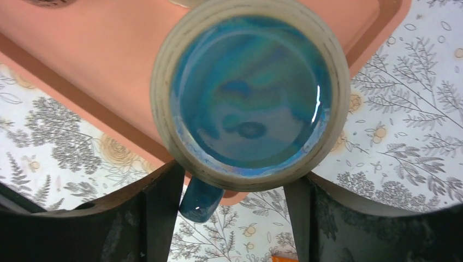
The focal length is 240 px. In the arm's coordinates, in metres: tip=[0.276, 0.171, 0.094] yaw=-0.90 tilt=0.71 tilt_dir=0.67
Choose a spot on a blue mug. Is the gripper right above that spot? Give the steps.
Blue mug: at (251, 88)
Going straight down, the gripper lands at: (232, 162)
Offset right in the picture: about 0.009 m
Offset up in the picture: about 0.045 m
Picture right, in the arm's axes = (cos(yaw), sin(yaw)) = (cos(-0.90), sin(-0.90)) = (0.622, -0.783)
Picture up, in the arm's axes = (-sin(yaw), cos(yaw)) = (0.783, 0.622)
Move = offset right * picture right + offset up * picture up = 0.009 * (0.622, -0.783) + 0.045 * (0.783, 0.622) = (0.041, 0.021) m
Target = tip + move = (0.276, 0.171) + (0.041, 0.021) = (0.317, 0.192) m
Length of the move = sqrt(0.041^2 + 0.021^2) = 0.046 m
Lined up (within 0.02 m)? 0.046 >= 0.02, so no
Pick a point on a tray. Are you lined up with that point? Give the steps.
Tray: at (81, 47)
Going straight down, the gripper lands at: (232, 162)
Offset right in the picture: about -0.128 m
Offset up in the picture: about 0.083 m
Picture right, in the arm's axes = (cos(yaw), sin(yaw)) = (cos(-0.90), sin(-0.90)) = (0.622, -0.783)
Picture up, in the arm's axes = (-sin(yaw), cos(yaw)) = (0.783, 0.622)
Move = offset right * picture right + offset up * picture up = -0.128 * (0.622, -0.783) + 0.083 * (0.783, 0.622) = (-0.015, 0.152) m
Target = tip + move = (0.276, 0.171) + (-0.015, 0.152) = (0.261, 0.323) m
Length of the move = sqrt((-0.015)^2 + 0.152^2) = 0.153 m
Lined up (within 0.02 m)? 0.153 >= 0.02, so no
